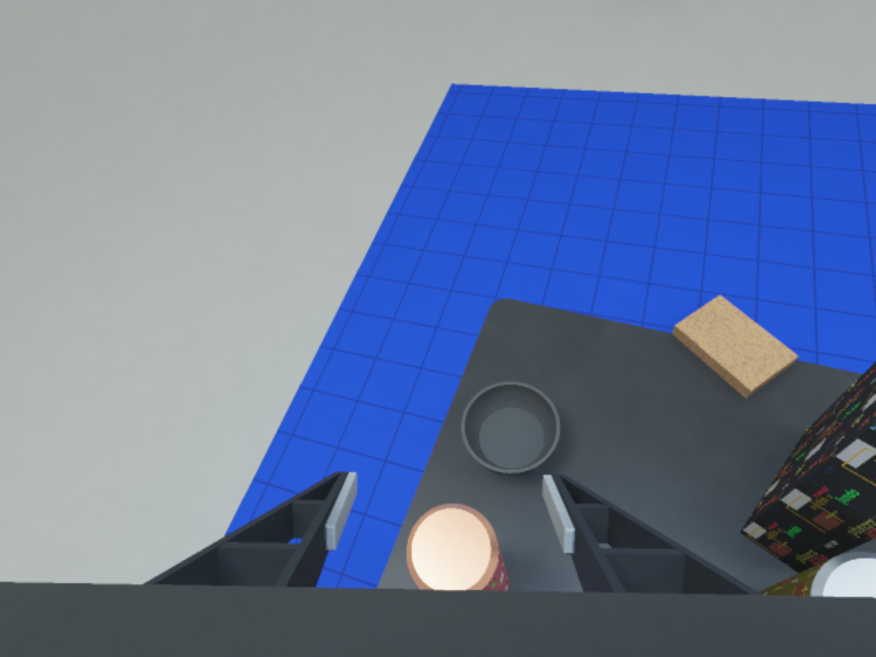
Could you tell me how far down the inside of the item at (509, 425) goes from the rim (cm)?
2.6

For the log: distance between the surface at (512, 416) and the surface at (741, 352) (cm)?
20.6

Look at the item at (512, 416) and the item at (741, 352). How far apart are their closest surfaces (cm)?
14.3

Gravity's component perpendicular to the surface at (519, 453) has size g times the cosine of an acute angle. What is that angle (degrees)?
0

